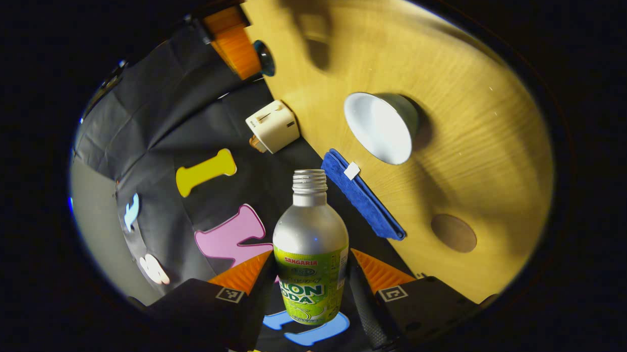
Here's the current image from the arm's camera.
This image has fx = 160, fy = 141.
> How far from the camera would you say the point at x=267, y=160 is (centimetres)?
50 centimetres
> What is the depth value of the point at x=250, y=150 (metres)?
0.51 metres
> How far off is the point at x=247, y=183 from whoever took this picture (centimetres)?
48 centimetres
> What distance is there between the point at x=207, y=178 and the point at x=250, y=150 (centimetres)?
20 centimetres
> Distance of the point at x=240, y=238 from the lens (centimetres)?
41 centimetres
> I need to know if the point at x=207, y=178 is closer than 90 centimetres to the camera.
Yes
